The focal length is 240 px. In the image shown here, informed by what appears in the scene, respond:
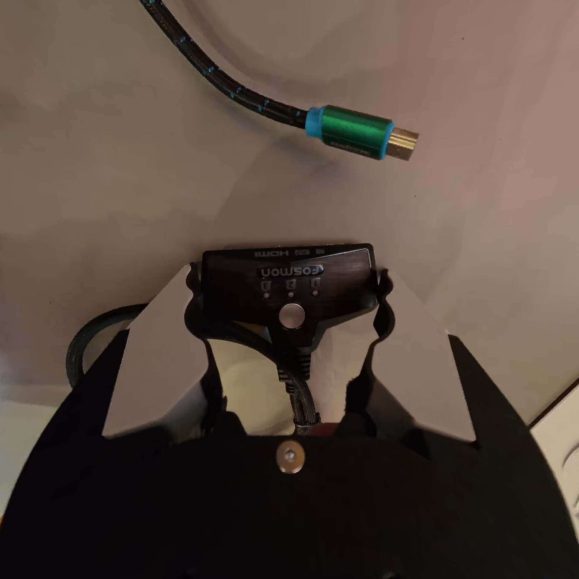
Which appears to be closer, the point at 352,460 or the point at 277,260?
the point at 352,460

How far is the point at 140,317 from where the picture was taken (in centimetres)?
9.1

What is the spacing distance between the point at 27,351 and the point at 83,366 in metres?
0.037

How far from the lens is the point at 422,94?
116mm

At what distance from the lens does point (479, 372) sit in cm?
7.2

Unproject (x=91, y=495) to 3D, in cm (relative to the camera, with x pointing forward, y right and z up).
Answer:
(4.7, -3.8, -4.0)

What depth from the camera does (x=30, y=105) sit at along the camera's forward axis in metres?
0.117

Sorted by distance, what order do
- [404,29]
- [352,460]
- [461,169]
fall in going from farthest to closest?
1. [461,169]
2. [404,29]
3. [352,460]

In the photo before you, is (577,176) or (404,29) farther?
(577,176)

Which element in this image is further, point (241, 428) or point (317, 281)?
point (317, 281)

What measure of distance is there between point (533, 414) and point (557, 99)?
0.211 m

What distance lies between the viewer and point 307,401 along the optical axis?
0.490 ft

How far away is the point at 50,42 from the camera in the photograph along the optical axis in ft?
0.356

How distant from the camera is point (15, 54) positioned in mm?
110

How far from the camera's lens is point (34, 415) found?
0.622ft

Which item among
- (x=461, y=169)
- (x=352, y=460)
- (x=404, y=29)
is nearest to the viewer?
(x=352, y=460)

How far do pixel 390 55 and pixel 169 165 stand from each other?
118mm

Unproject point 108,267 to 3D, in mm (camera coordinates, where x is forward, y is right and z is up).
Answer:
(147, -109, 13)

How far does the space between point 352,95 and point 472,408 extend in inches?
5.32

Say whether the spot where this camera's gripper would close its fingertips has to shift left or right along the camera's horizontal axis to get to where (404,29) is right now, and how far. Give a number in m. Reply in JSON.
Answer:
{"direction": "right", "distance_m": 0.050}

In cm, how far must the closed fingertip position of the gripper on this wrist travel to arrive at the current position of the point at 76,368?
15.9

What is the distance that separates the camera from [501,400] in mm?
65

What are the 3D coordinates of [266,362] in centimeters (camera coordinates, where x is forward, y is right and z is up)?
(17.2, -1.6, -5.2)

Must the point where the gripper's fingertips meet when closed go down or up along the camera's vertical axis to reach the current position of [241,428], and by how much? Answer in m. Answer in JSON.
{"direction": "down", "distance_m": 0.048}

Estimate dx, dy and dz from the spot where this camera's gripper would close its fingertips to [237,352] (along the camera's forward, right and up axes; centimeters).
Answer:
(1.6, -3.6, -5.9)

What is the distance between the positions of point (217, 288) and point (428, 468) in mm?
108

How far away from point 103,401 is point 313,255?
0.319ft
